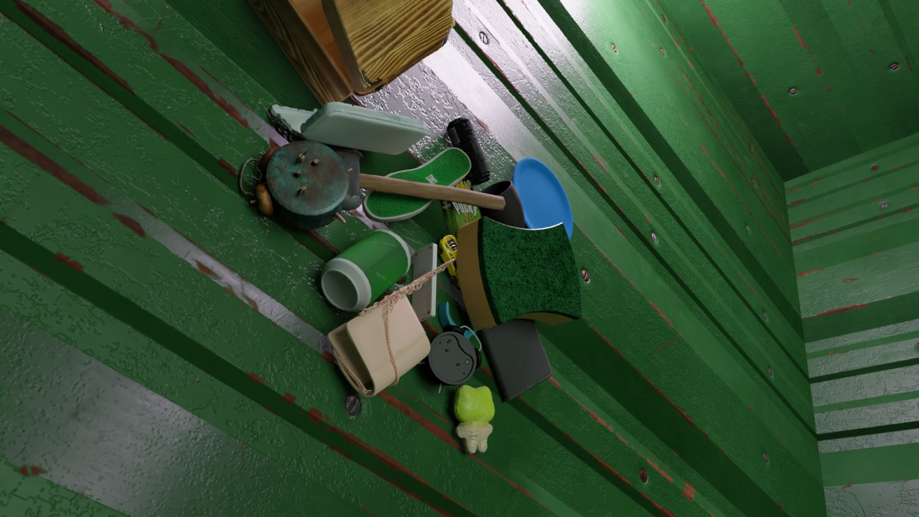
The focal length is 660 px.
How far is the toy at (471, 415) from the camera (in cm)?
112.5
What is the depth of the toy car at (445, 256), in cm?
123.1
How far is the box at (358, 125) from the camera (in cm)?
105.3
